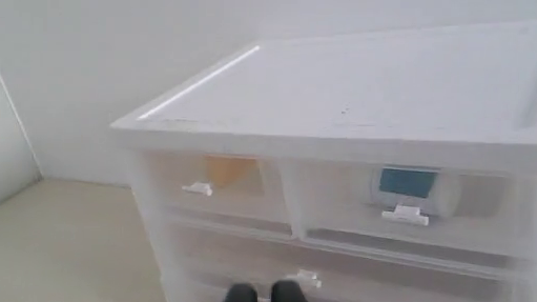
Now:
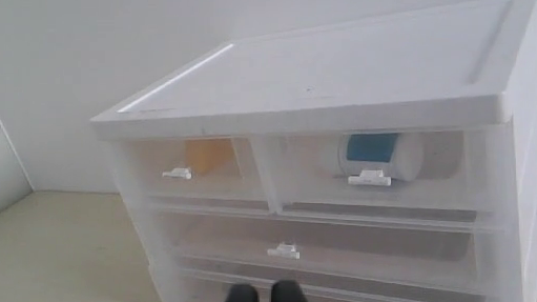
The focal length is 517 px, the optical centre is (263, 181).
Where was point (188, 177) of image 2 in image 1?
[209, 193]
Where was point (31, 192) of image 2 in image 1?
[40, 179]
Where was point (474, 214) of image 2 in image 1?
[514, 261]
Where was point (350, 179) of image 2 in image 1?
[384, 214]
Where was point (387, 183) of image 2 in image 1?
[424, 223]
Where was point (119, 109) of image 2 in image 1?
[139, 116]
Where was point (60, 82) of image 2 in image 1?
[76, 72]
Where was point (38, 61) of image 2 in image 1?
[55, 49]
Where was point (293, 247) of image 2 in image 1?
[315, 275]
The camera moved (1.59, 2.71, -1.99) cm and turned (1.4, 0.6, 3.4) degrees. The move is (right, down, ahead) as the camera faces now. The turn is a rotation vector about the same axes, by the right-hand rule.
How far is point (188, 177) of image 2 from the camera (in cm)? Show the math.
In image 1: (209, 193)
Lens distortion: small
Without the rotation = (209, 193) rotated by (-1.4, -0.6, -3.4) degrees = (205, 209)
Disparity in y = 209 - 177 = 32 px
Pixels from centre = 209 - 181 = 28 px
Depth = (focal length * move down - pixels from centre * move ahead) / disparity = (517 * 2.71 - 28 * (-1.99)) / 32 = (1401.07 - (-55.72)) / 32 = 1456.79 / 32 = 45.5 cm
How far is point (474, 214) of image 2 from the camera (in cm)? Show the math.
In image 1: (514, 261)
Lens distortion: small
Without the rotation = (514, 261) rotated by (-1.4, -0.6, -3.4) degrees = (513, 259)
Disparity in y = 259 - 214 = 45 px
Pixels from centre = 259 - 181 = 78 px
Depth = (focal length * move down - pixels from centre * move ahead) / disparity = (517 * 2.71 - 78 * (-1.99)) / 45 = (1401.07 - (-155.22)) / 45 = 1556.29 / 45 = 34.6 cm
